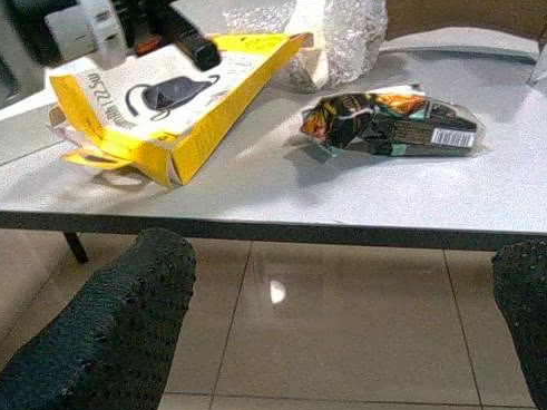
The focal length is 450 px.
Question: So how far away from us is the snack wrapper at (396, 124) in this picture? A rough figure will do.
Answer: ~0.28 m.

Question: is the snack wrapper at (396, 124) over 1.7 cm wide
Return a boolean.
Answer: True

